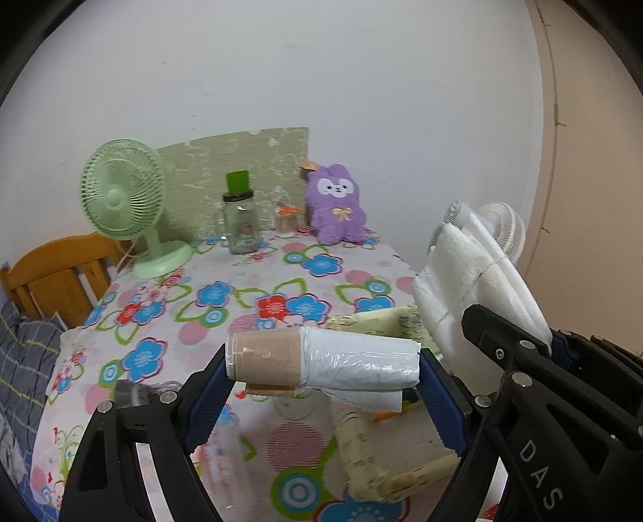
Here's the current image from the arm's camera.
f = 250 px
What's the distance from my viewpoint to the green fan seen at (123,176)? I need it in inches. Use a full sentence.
Judging by eye, the green fan seen at (123,176) is 12.3 in from the camera.
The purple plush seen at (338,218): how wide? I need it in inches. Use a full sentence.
The real-world width of the purple plush seen at (338,218) is close to 4.6 in.
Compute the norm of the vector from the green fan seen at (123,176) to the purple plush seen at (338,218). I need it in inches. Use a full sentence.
The straight-line distance between the green fan seen at (123,176) and the purple plush seen at (338,218) is 18.6 in.
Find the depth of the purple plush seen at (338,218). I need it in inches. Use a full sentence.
The distance between the lens and the purple plush seen at (338,218) is 22.0 in.
